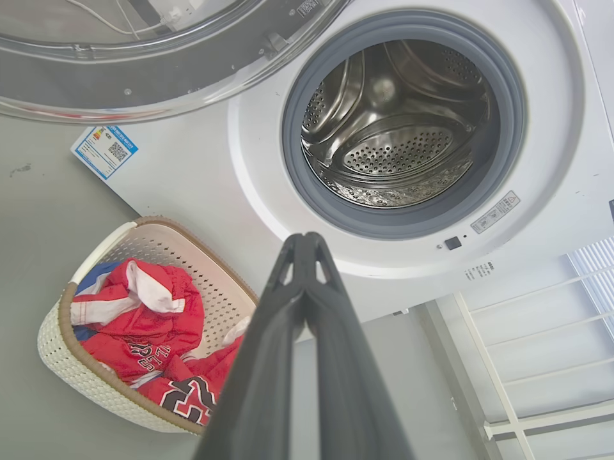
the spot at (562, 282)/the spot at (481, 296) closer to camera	the spot at (562, 282)
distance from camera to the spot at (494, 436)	175 cm
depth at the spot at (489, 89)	39 cm
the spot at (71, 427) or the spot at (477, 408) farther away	the spot at (477, 408)
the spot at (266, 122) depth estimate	47 cm
